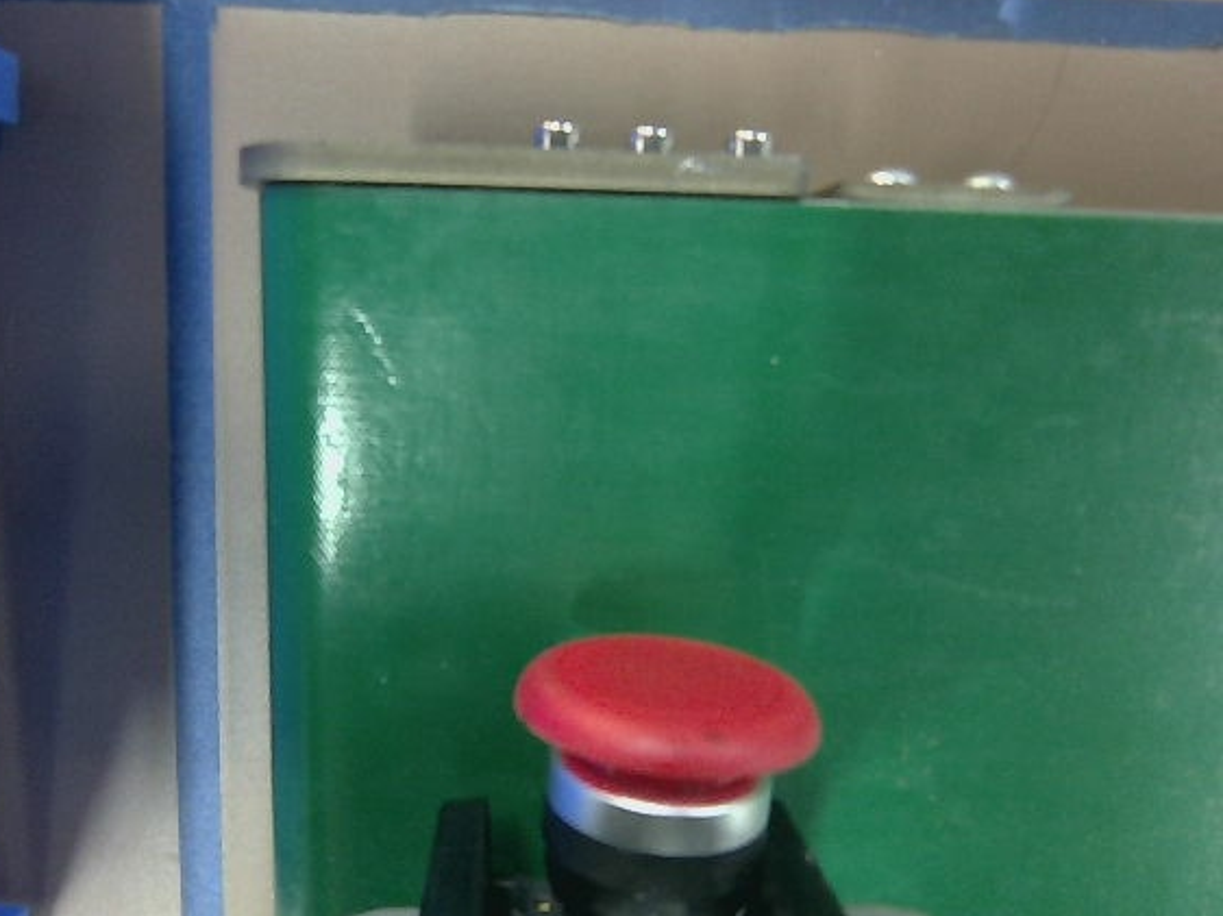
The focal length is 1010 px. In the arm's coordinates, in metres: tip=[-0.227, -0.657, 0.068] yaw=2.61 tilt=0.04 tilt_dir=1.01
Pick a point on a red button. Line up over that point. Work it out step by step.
Red button: pixel (660, 716)
Where the gripper would land: (610, 863)
Offset right in the picture ≈ 0.004 m
Offset up in the picture ≈ 0.034 m
Picture right, in the arm's axes = (cos(yaw), sin(yaw)) = (cos(2.61), sin(2.61)) = (-0.862, 0.507)
Picture up, in the arm's axes = (-sin(yaw), cos(yaw)) = (-0.507, -0.862)
Move = offset right × picture right + offset up × picture up = 0.004 × (-0.862, 0.507) + 0.034 × (-0.507, -0.862) = (-0.021, -0.027) m
Target = tip + move = (-0.227, -0.657) + (-0.021, -0.027) = (-0.248, -0.684) m
Length of the move = √((-0.021)² + (-0.027)²) = 0.034 m
Lined up to begin with (within 0.02 m)? 0.034 ≥ 0.02, so no
